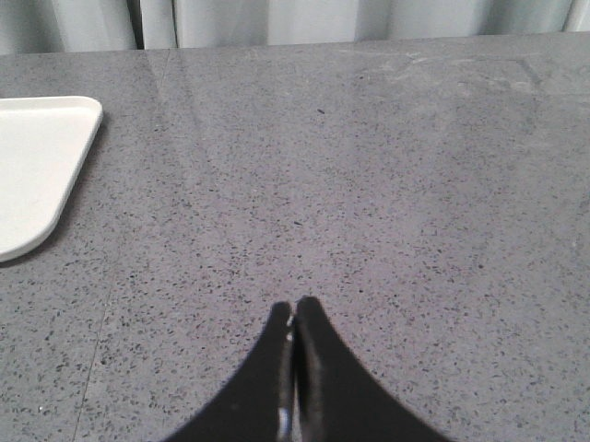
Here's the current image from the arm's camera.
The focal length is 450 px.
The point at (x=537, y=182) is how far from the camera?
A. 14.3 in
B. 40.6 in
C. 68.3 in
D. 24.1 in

A

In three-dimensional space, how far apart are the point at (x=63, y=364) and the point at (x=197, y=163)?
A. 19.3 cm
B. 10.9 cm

A

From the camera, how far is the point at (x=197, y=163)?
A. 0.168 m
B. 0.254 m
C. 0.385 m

C

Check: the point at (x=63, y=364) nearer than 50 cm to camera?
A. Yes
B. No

A

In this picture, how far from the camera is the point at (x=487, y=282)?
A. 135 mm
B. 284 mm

B

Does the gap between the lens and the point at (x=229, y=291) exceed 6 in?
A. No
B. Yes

B

